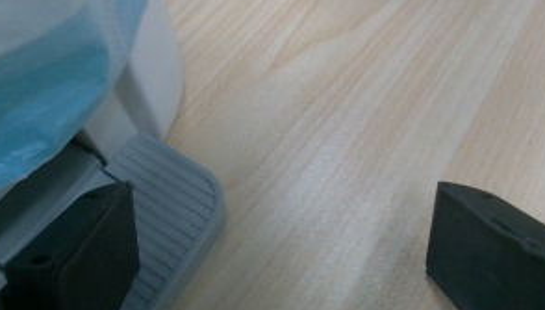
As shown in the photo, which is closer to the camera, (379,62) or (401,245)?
(401,245)

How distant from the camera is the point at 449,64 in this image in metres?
0.14

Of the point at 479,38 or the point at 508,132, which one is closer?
the point at 508,132

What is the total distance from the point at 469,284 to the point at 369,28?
111 millimetres

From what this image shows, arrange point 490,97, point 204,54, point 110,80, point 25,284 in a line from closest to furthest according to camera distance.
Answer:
point 25,284, point 110,80, point 490,97, point 204,54

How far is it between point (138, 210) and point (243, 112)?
52mm

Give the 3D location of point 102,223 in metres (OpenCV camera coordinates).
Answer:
(-0.032, 0.013, 0.074)

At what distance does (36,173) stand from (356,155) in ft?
0.31

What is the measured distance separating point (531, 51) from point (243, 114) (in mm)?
101

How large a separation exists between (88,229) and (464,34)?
5.64 inches

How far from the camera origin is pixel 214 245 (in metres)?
0.11

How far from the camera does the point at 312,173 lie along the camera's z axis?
0.12 m

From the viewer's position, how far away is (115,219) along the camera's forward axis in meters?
0.08

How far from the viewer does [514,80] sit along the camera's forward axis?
137mm

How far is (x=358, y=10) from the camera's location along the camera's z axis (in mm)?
167

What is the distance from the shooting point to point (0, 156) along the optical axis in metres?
0.07

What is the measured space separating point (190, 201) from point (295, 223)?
3.1 centimetres

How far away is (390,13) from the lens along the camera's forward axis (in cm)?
16.4

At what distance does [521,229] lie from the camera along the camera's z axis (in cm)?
6.8

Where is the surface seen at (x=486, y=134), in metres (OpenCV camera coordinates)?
(0.065, -0.006, 0.126)

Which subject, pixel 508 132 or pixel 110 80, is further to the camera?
pixel 508 132

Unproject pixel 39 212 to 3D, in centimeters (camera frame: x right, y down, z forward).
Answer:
(-6.1, 1.5, 10.1)

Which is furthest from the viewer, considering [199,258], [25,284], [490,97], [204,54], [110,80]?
[204,54]
